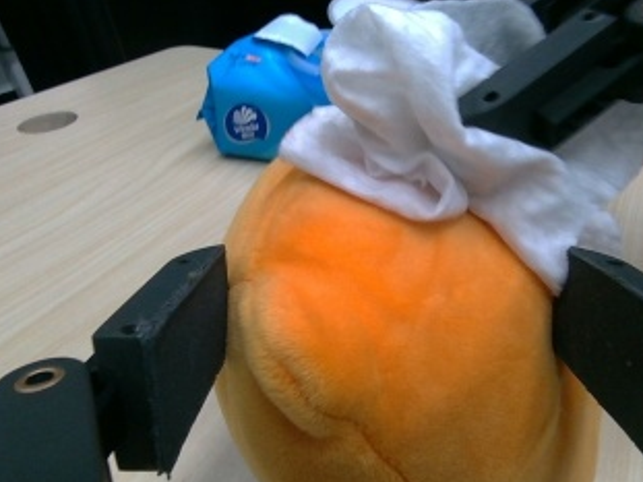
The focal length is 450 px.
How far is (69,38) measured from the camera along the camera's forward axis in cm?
164.7

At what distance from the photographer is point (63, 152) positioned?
37.6cm

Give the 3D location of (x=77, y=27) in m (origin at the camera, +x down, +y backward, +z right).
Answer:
(-0.722, -1.572, -0.823)

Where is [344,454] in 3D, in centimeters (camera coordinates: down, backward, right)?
(3.7, -7.6, 0.4)

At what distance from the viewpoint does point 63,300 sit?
238 millimetres

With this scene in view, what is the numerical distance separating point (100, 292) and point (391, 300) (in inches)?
8.13

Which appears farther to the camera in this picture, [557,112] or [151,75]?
[151,75]

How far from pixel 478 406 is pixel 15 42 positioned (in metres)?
2.160

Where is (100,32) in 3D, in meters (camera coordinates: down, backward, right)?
(-0.675, -1.494, -0.711)

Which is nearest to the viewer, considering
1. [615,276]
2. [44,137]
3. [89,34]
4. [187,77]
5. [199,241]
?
[615,276]

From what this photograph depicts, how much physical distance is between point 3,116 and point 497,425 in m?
0.521

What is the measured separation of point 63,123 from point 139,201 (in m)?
0.183

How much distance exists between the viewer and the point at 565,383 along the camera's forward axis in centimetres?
8.5

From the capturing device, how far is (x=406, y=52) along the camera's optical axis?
82 mm

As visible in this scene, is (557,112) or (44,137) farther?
(44,137)

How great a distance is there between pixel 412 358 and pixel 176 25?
1592 mm

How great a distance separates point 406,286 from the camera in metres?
0.079

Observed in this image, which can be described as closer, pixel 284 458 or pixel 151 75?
pixel 284 458

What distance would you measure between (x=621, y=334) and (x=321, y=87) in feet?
0.870

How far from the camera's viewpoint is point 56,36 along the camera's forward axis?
169.4 cm

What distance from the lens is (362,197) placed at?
8.5 cm

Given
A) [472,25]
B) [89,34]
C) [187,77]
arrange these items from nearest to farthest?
[472,25] → [187,77] → [89,34]

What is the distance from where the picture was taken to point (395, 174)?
0.086 metres
